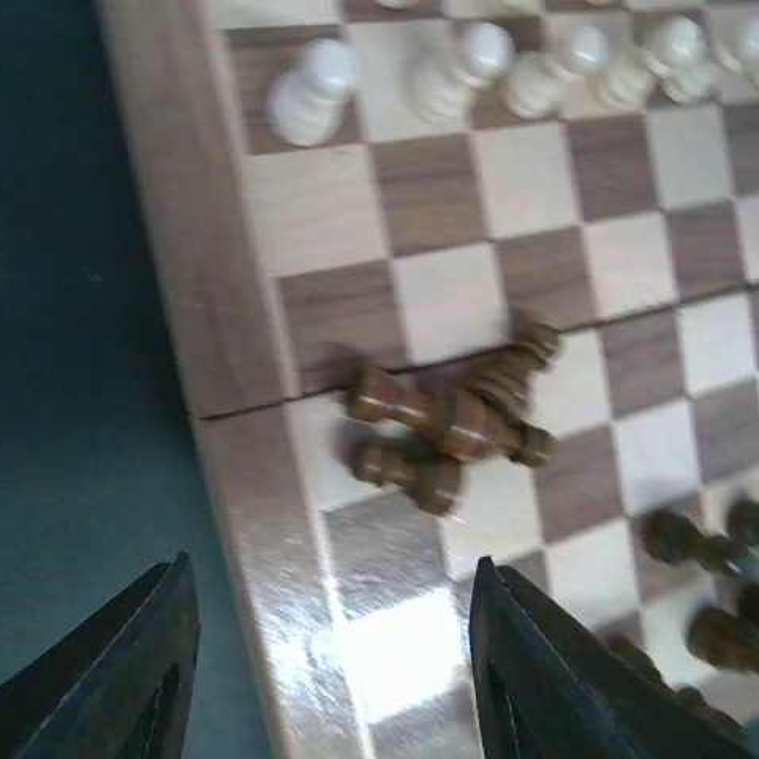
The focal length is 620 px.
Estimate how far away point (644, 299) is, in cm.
18.5
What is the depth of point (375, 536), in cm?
15.9
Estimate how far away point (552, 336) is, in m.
0.16
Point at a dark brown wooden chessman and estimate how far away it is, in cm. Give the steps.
Location: (454, 419)
Edge pixels: (439, 450), (462, 391)
Apparent span = √((462 - 439)² + (450 - 391)²) = 63 px
Real span ≈ 1.5 cm
Depth = focal length × real span / apparent span = 620 × 1.5 / 63 = 14.8 cm
